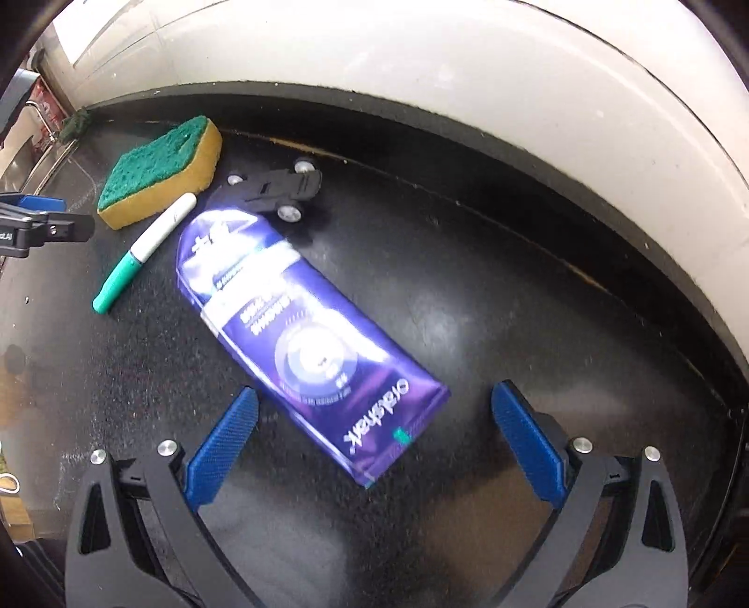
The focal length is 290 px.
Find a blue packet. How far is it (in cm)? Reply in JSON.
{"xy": [352, 389], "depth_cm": 9.7}
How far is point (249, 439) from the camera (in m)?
0.10
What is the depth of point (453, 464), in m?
0.10
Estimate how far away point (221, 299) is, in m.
0.10
